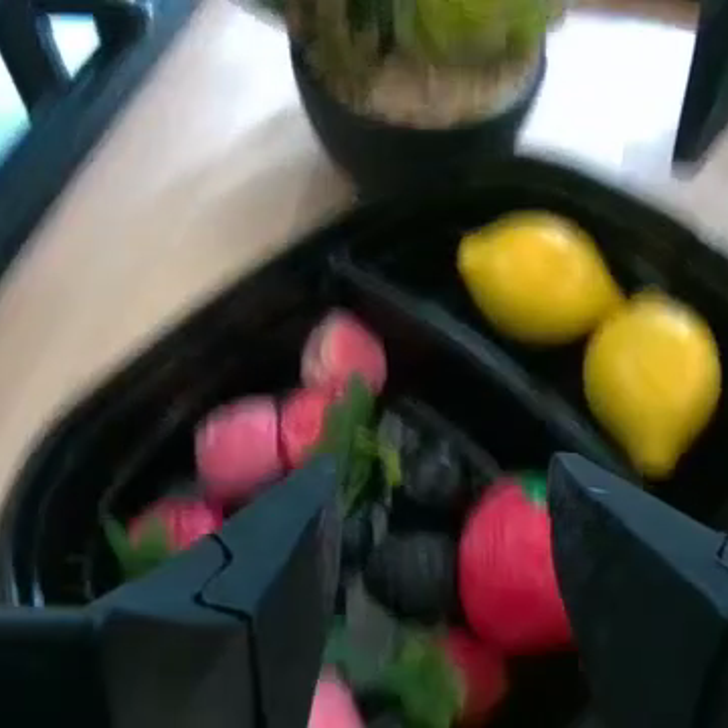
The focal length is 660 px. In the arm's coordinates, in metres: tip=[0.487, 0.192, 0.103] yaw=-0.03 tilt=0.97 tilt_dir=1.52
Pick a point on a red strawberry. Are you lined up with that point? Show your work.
Red strawberry: pixel (510, 571)
Spot straight below the gripper: (416, 625)
Error right in the picture ≈ 0.024 m
Error up in the picture ≈ 0.011 m
Picture right, in the arm's axes = (cos(yaw), sin(yaw)) = (cos(-0.03), sin(-0.03)) = (1.000, -0.030)
Picture up, in the arm's axes = (-sin(yaw), cos(yaw)) = (0.030, 1.000)
Move = error right × picture right + error up × picture up = 0.024 × (1.000, -0.030) + 0.011 × (0.030, 1.000) = (0.024, 0.010) m
Target = tip + move = (0.487, 0.192) + (0.024, 0.010) = (0.511, 0.202) m
Length of the move = √(0.024² + 0.010²) = 0.026 m
Lined up (within 0.02 m)? 0.026 ≥ 0.02, so no
